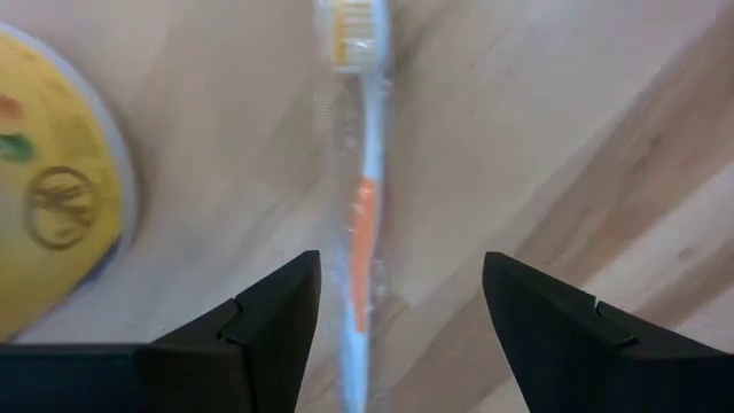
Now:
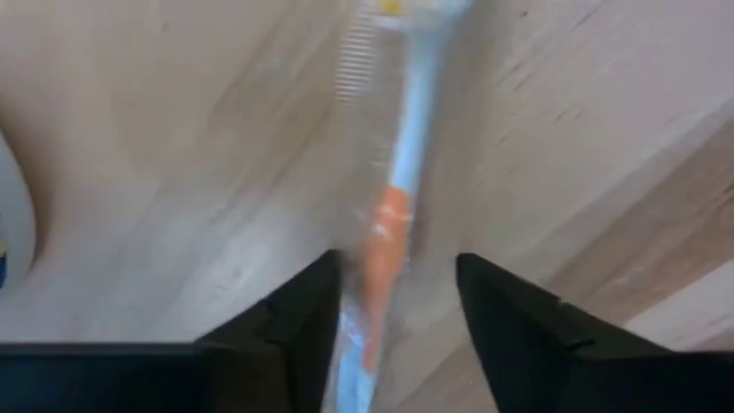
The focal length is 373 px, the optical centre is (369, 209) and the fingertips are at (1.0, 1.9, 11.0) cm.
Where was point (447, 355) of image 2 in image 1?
[442, 326]
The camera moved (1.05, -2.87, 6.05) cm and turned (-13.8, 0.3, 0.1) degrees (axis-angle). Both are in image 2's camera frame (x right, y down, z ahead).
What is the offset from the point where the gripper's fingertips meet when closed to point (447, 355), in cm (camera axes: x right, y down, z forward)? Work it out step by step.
Same point in image 1: (442, 326)
Lens distortion: small
Corrected for the turn = (442, 326) rotated by (13.8, -0.3, -0.1) degrees = (437, 232)
Parallax in y = 232 - 355 = -123 px
Pixels from centre = 232 - 209 = 23 px
Depth = (focal length * move down - pixels from centre * move ahead) / parallax = (373 * (-2.87) - 23 * 6.05) / (-123) = (-1070.51 - 139.15) / (-123) = -1209.66 / (-123) = 9.8 cm
Right of the camera = (x - centre x) * depth / focal length = (447 - 369) * 9.8 / 373 = 2.0 cm
Down from the camera = (y - centre y) * depth / focal length = (355 - 209) * 9.8 / 373 = 3.8 cm
Offset = (right, down, depth) - fingertips = (2.0, 3.8, 9.8) - (1.0, 1.9, 11.0) = (1.0, 1.9, -1.2) cm
If I closed now, would that point be between the fingertips? maybe
